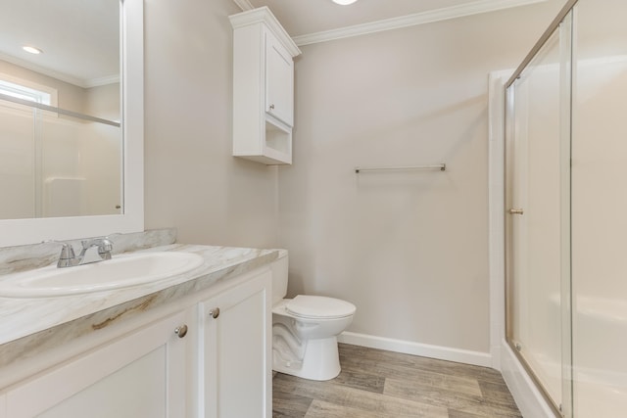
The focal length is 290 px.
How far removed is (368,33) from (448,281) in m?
1.90

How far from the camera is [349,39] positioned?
2.23 m

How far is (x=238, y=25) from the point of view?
69.9 inches

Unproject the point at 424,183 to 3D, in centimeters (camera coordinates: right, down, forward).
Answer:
(79, -18, 206)

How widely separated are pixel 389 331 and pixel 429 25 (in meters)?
2.21

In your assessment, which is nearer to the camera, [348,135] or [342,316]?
[342,316]

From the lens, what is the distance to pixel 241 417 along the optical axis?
99 cm

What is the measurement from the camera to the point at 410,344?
208 cm

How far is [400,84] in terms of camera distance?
2.11 m

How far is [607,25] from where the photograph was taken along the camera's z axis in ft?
4.16

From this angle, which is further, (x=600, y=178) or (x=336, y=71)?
(x=336, y=71)

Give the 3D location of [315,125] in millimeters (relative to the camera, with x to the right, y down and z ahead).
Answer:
(20, -663, 2318)

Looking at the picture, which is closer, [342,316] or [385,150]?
[342,316]

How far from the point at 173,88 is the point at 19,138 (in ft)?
2.22

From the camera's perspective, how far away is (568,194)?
1.36 meters

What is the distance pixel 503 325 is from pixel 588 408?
0.69 metres

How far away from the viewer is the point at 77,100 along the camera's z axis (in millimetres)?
1040

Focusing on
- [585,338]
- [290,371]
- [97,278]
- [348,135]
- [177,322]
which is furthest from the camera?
[348,135]

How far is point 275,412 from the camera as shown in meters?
1.50

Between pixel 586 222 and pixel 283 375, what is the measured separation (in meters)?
1.81

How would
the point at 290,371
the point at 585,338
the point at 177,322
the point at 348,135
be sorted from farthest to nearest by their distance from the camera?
the point at 348,135 → the point at 290,371 → the point at 585,338 → the point at 177,322

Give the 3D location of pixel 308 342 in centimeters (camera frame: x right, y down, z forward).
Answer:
(-3, 83, 182)

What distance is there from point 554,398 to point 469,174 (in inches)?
50.0
